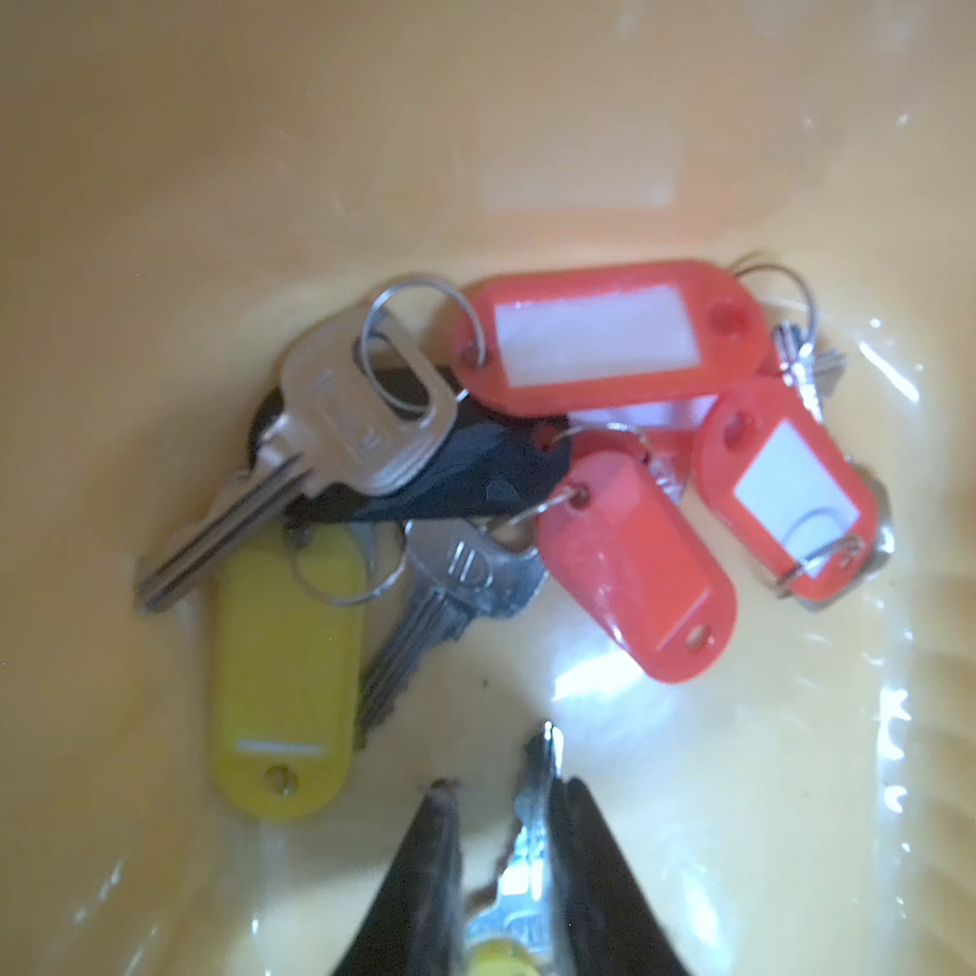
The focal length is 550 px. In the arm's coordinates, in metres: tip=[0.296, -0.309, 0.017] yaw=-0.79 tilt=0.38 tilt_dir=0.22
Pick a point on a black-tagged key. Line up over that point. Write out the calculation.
Black-tagged key: pixel (495, 469)
Spot straight below the gripper: (497, 777)
Error right in the picture ≈ -0.002 m
Error up in the picture ≈ 0.055 m
Picture right, in the arm's axes = (cos(yaw), sin(yaw)) = (cos(-0.79), sin(-0.79)) = (0.704, -0.710)
Picture up, in the arm's axes = (-sin(yaw), cos(yaw)) = (0.710, 0.704)
Move = error right * picture right + error up * picture up = -0.002 * (0.704, -0.710) + 0.055 * (0.710, 0.704) = (0.038, 0.040) m
Goal = tip + move = (0.296, -0.309) + (0.038, 0.040) = (0.334, -0.269) m
Distance to move = sqrt(0.038^2 + 0.040^2) = 0.055 m
Lined up to begin with (within 0.02 m)? 0.055 >= 0.02, so no
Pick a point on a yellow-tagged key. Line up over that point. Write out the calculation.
Yellow-tagged key: pixel (289, 642)
Spot straight below the gripper: (497, 777)
Error right in the picture ≈ -0.034 m
Error up in the picture ≈ 0.030 m
Picture right, in the arm's axes = (cos(yaw), sin(yaw)) = (cos(-0.79), sin(-0.79)) = (0.704, -0.710)
Picture up, in the arm's axes = (-sin(yaw), cos(yaw)) = (0.710, 0.704)
Move = error right * picture right + error up * picture up = -0.034 * (0.704, -0.710) + 0.030 * (0.710, 0.704) = (-0.003, 0.045) m
Goal = tip + move = (0.296, -0.309) + (-0.003, 0.045) = (0.293, -0.264) m
Distance to move = sqrt((-0.003)^2 + 0.045^2) = 0.045 m
Lined up to begin with (within 0.02 m)? 0.045 >= 0.02, so no
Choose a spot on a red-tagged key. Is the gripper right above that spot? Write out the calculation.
Red-tagged key: pixel (625, 554)
Spot straight below the gripper: (497, 777)
Error right in the picture ≈ 0.019 m
Error up in the picture ≈ 0.042 m
Picture right, in the arm's axes = (cos(yaw), sin(yaw)) = (cos(-0.79), sin(-0.79)) = (0.704, -0.710)
Picture up, in the arm's axes = (-sin(yaw), cos(yaw)) = (0.710, 0.704)
Move = error right * picture right + error up * picture up = 0.019 * (0.704, -0.710) + 0.042 * (0.710, 0.704) = (0.043, 0.016) m
Goal = tip + move = (0.296, -0.309) + (0.043, 0.016) = (0.339, -0.293) m
Distance to move = sqrt(0.043^2 + 0.016^2) = 0.046 m
Lined up (within 0.02 m)? 0.046 >= 0.02, so no
